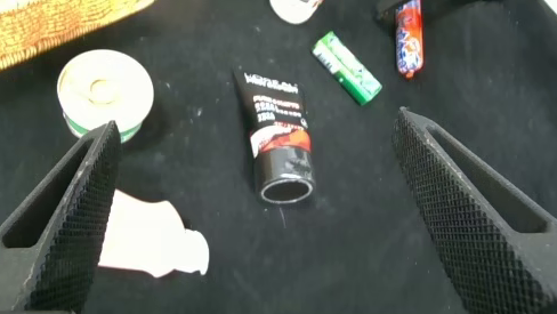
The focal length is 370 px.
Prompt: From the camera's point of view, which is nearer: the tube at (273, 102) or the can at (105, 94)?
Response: the can

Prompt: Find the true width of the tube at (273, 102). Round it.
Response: approx. 0.05 m

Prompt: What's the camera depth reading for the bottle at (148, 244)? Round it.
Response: approx. 0.24 m

